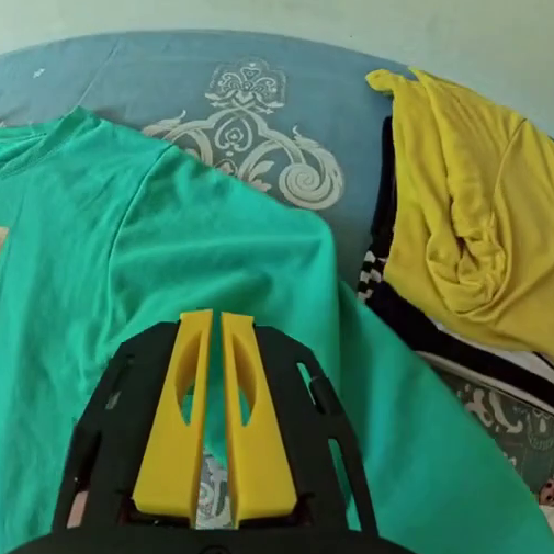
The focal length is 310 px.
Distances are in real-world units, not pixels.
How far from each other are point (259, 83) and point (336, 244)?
331 mm

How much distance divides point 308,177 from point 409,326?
0.739 feet

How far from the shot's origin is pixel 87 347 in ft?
0.887

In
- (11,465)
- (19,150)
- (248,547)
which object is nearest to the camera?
(248,547)

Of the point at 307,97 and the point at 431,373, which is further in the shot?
the point at 307,97

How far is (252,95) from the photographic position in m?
0.471

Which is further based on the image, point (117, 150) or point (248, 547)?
point (117, 150)

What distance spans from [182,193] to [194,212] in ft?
0.111

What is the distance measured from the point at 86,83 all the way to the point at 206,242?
0.465 m

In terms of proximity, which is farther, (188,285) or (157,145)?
(157,145)

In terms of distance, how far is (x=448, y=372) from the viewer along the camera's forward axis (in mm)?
314

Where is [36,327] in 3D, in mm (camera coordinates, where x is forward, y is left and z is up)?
(273, 267, -49)

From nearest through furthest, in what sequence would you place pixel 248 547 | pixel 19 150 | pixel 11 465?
pixel 248 547 < pixel 11 465 < pixel 19 150

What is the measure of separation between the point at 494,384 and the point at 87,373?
17.60 inches

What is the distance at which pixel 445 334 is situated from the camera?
0.298 metres

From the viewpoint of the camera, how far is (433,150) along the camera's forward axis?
1.029 ft

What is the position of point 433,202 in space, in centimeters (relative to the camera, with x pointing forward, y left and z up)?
(27.9, -15.0, 7.3)

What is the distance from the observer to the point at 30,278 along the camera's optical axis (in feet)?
0.978

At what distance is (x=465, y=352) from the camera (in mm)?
299

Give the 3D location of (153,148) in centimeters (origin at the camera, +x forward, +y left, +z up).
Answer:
(38.7, 16.2, 18.2)

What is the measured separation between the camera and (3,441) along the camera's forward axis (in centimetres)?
21.1

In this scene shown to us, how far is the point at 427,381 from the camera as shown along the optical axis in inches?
10.70

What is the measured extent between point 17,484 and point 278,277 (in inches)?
14.30
